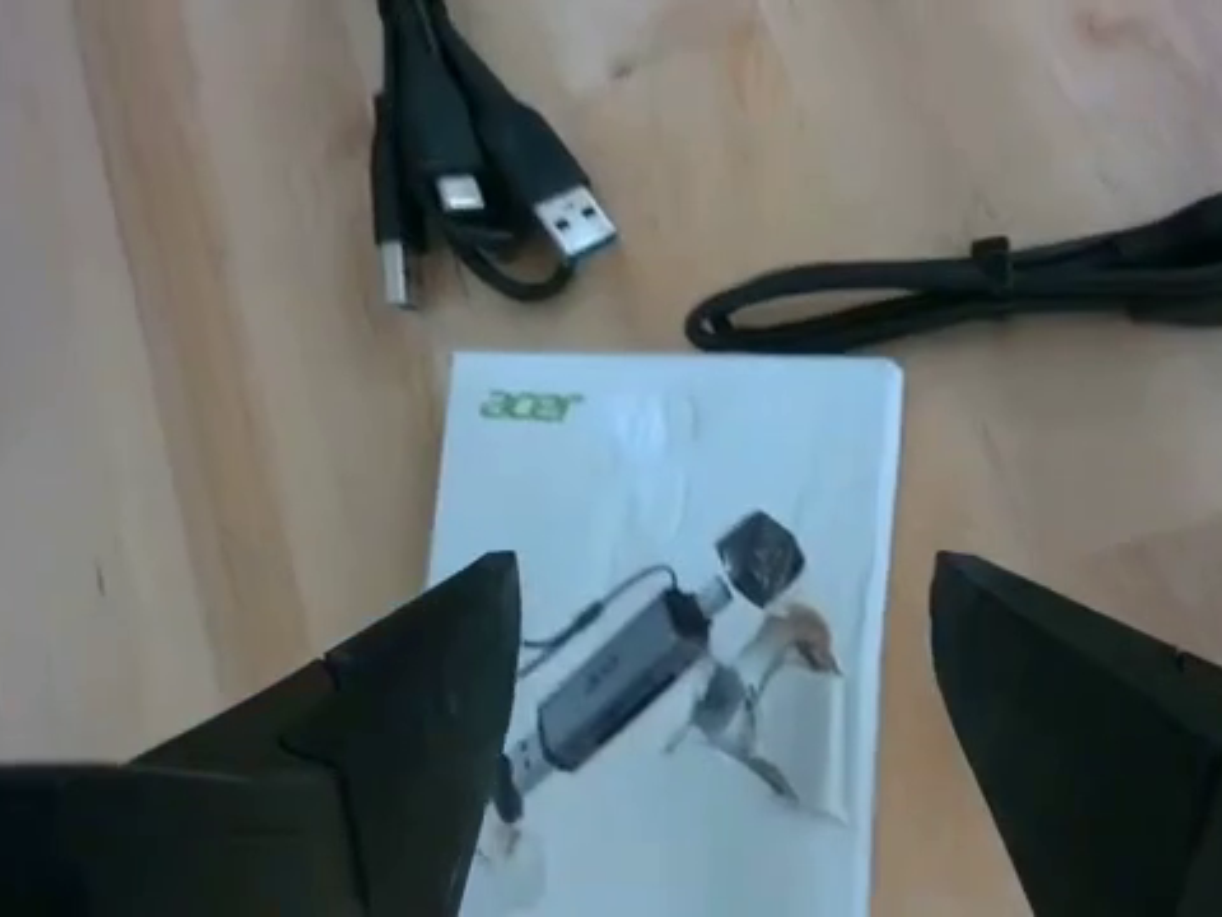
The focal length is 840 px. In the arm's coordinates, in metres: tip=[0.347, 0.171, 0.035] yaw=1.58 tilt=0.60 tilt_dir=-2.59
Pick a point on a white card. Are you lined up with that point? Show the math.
White card: pixel (663, 599)
Spot straight below the gripper: (787, 595)
Error right in the image ≈ -0.021 m
Error up in the image ≈ -0.001 m
Image right, in the arm's axes = (cos(yaw), sin(yaw)) = (cos(1.58), sin(1.58)) = (-0.009, 1.000)
Image up, in the arm's axes = (-sin(yaw), cos(yaw)) = (-1.000, -0.009)
Move = error right × image right + error up × image up = -0.021 × (-0.009, 1.000) + (-0.001) × (-1.000, -0.009) = (0.001, -0.021) m
New position = tip + move = (0.347, 0.171) + (0.001, -0.021) = (0.348, 0.150) m
Length of the move = √(0.001² + (-0.021)²) = 0.021 m
Lined up (within 0.02 m)? 0.021 ≥ 0.02, so no
